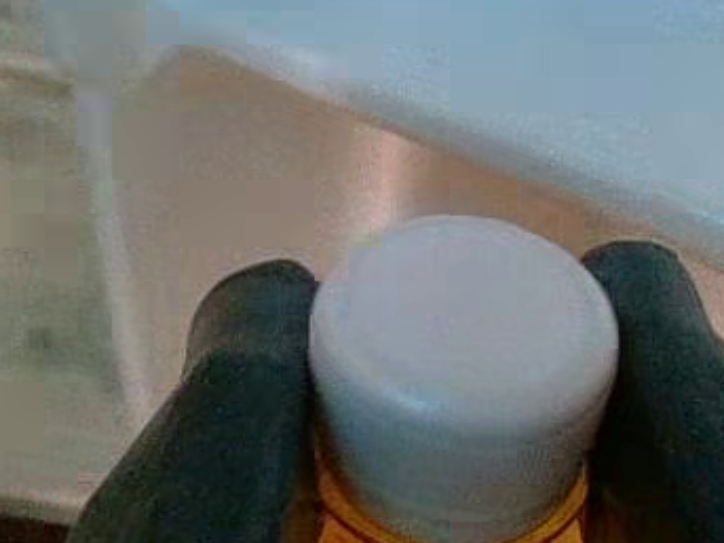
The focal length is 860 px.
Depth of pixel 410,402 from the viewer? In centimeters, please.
6.9 cm.
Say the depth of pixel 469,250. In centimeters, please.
8.4 cm.
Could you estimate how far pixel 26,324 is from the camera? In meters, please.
0.554 m.
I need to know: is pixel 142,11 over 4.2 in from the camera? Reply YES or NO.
YES.
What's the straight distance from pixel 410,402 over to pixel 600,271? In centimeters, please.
2.9 cm.
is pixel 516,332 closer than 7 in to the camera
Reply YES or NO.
YES.
